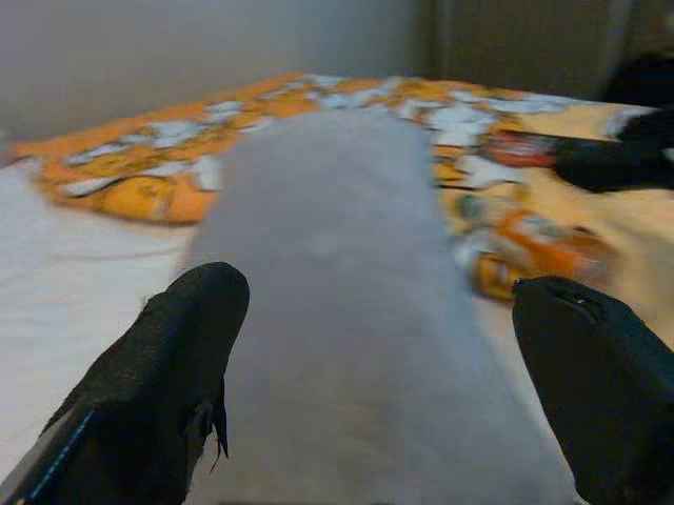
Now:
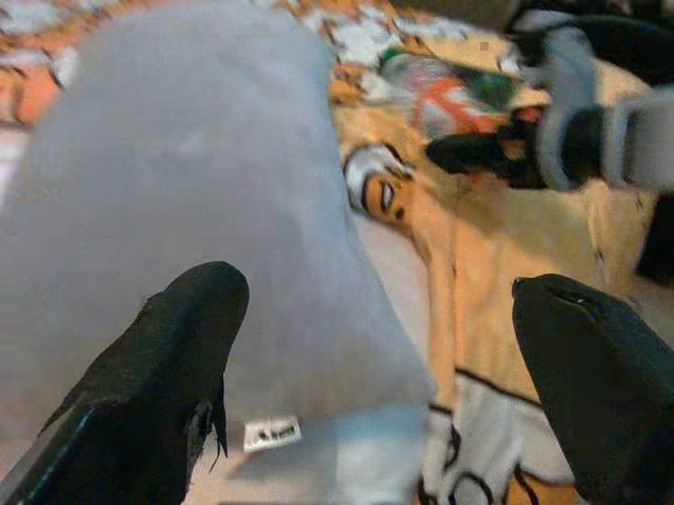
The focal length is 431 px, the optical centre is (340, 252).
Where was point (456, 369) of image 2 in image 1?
hidden
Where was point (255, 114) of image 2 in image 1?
[375, 208]
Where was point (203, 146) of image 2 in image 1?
[333, 241]
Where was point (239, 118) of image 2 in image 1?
[361, 213]
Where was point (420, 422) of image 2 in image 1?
out of view
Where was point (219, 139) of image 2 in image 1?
[346, 233]
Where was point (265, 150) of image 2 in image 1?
[387, 241]
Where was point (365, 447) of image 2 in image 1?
out of view
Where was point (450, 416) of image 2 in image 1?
out of view
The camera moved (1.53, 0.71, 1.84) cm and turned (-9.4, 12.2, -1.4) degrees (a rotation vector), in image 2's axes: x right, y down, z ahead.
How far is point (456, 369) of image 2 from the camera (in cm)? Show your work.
Same point in image 1: hidden, so can't triangulate
Depth ~ 32.2 cm
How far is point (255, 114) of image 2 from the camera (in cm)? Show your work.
Same point in image 1: (375, 208)
Lens distortion: small
With the camera's turn undone = (375, 208) rotated by (9.4, -12.2, 1.4) degrees = (284, 134)
Shift in x = 284 - 255 = 29 px
Pixels from centre = 284 - 340 = -56 px
Depth = (focal length * move right - pixels from centre * move ahead) / shift = (431 * 1.53 - (-56) * 1.84) / 29 = (659.43 - (-103.04)) / 29 = 762.47 / 29 = 26.3 cm
